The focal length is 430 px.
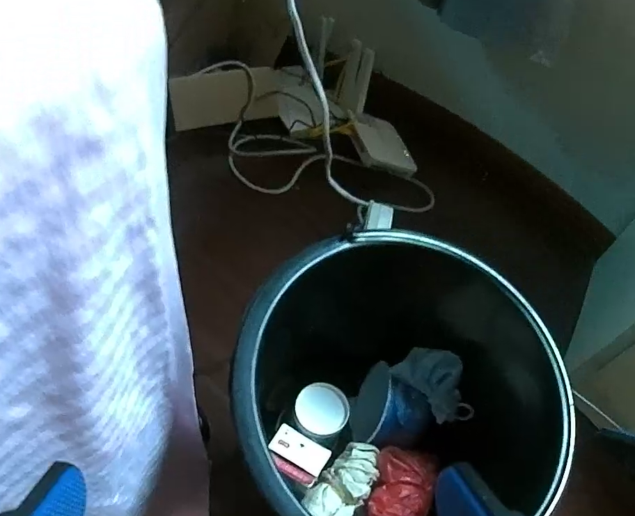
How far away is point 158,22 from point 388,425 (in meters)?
0.357

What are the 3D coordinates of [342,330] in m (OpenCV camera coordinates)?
(0.023, 0.064, 0.374)

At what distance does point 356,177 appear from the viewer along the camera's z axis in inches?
28.54

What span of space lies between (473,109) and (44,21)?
84.3cm

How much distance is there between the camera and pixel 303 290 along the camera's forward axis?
29.1 centimetres

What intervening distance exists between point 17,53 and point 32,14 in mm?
14

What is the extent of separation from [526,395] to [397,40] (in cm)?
73.7

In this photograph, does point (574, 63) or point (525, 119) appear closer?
point (574, 63)

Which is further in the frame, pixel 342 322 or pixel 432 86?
pixel 432 86

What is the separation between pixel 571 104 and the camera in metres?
0.639

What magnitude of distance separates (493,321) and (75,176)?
1.039 ft

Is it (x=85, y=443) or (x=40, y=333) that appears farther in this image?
(x=85, y=443)

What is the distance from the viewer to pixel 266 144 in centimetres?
74.3

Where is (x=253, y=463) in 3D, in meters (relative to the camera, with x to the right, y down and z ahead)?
(-0.031, 0.104, 0.198)

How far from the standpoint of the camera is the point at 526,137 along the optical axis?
2.428 ft

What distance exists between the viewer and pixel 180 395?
0.671ft

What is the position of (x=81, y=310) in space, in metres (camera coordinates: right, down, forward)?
(-0.063, 0.012, 0.101)

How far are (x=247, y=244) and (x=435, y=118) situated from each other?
1.637 feet

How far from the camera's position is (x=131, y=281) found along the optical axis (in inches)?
4.60

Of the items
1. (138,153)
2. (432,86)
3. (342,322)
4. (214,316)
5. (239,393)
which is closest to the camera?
(138,153)

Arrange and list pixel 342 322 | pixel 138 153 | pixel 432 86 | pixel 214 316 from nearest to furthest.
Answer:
pixel 138 153 < pixel 342 322 < pixel 214 316 < pixel 432 86

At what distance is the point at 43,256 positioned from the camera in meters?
0.083

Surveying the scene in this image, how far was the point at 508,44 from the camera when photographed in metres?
0.500
